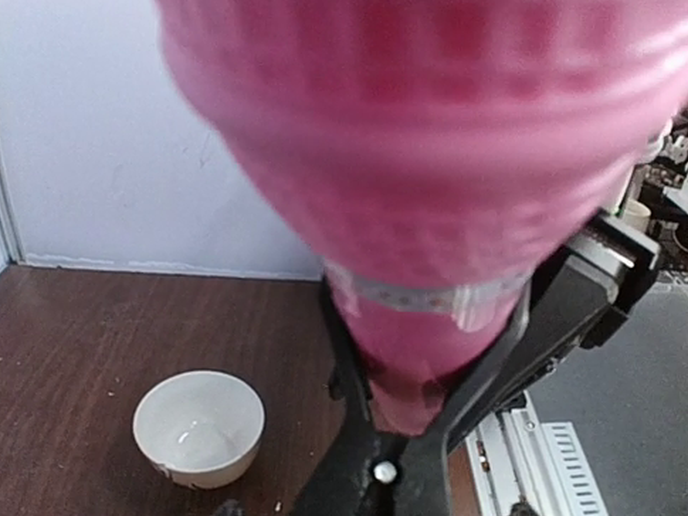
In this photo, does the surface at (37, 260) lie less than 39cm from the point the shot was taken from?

no

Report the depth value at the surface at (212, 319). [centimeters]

60.4

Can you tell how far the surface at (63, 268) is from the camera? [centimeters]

68.8

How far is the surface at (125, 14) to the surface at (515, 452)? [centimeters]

73.9

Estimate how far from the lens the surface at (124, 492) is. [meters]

0.373

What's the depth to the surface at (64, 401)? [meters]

0.458

